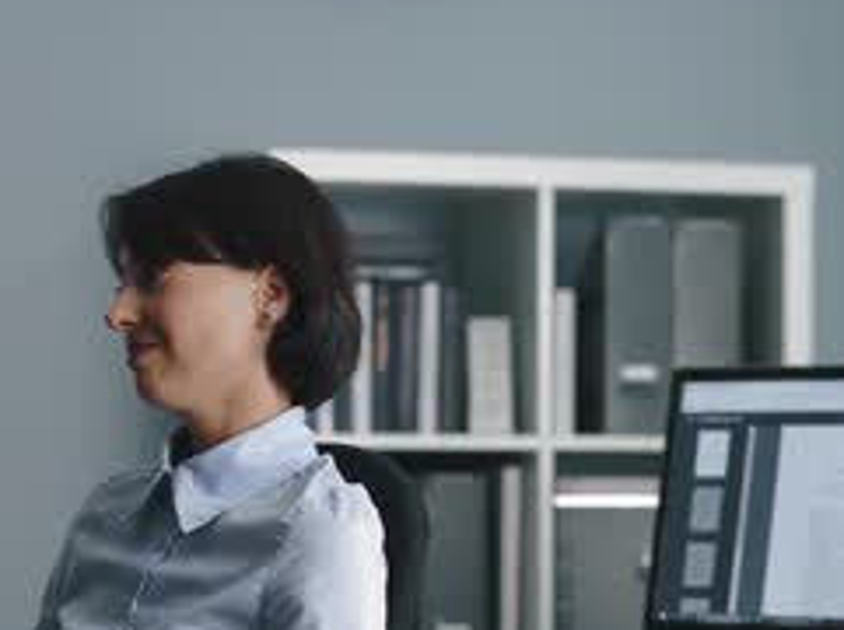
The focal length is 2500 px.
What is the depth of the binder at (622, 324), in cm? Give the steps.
Endpoints: (630, 214), (626, 433)
Actual span ~ 30.3 cm
Span in pixels = sqrt((630 - 626)**2 + (433 - 214)**2) = 219 px
Distance from the camera = focal length * actual span / span in pixels = 2500 * 30.3 / 219 = 345.9 cm
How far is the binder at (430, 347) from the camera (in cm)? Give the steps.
Endpoints: (430, 280), (426, 434)
Actual span ~ 21.0 cm
Span in pixels = sqrt((430 - 426)**2 + (434 - 280)**2) = 154 px
Distance from the camera = focal length * actual span / span in pixels = 2500 * 21.0 / 154 = 340.9 cm
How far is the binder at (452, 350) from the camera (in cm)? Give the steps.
Endpoints: (454, 288), (452, 432)
Actual span ~ 19.9 cm
Span in pixels = sqrt((454 - 452)**2 + (432 - 288)**2) = 144 px
Distance from the camera = focal length * actual span / span in pixels = 2500 * 19.9 / 144 = 345.5 cm
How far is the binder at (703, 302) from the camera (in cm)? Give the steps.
Endpoints: (708, 218), (708, 366)
Actual span ~ 20.6 cm
Span in pixels = 366 - 218 = 148 px
Distance from the camera = focal length * actual span / span in pixels = 2500 * 20.6 / 148 = 348.0 cm
